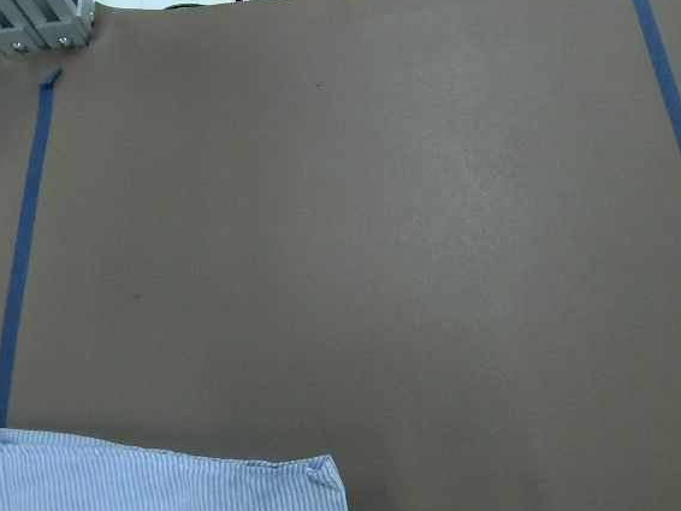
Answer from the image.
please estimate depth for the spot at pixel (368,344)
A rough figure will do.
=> 30 cm
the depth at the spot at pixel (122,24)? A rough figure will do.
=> 39 cm
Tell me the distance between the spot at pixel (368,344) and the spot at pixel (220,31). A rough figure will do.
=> 24 cm
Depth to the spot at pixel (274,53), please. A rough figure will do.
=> 37 cm
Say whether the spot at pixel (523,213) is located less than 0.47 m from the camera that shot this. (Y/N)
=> Y
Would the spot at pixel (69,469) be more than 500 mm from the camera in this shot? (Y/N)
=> N
